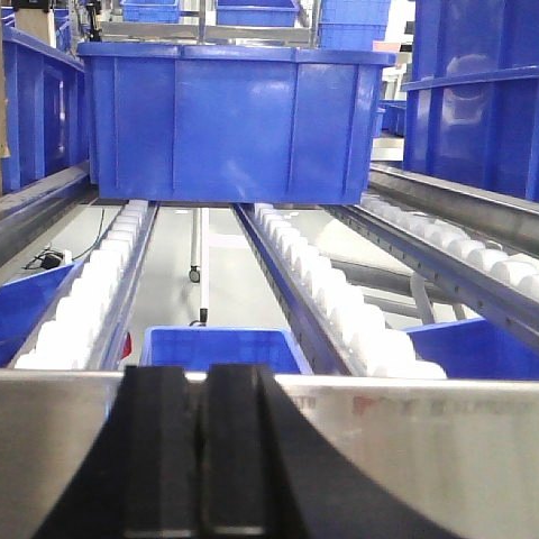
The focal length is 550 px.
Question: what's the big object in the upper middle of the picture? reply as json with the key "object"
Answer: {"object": "blue plastic bin"}

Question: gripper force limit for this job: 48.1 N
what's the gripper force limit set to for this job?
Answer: 48.1 N

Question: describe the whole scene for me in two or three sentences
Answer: the camera looks along a flow rack with rows of white rollers set in metal rails, and a blue plastic bin rests across them towards the back. more blue bins are at the sides, in the background and below the rack. dark gripper parts stick up at the bottom of the view, in front of a shiny metal edge.

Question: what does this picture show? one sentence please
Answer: a gripper's view of a metal rack with rows of white rollers and blue plastic bins on and around it.

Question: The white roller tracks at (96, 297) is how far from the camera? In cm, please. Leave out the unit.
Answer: 33.6

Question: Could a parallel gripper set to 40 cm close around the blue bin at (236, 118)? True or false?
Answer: true

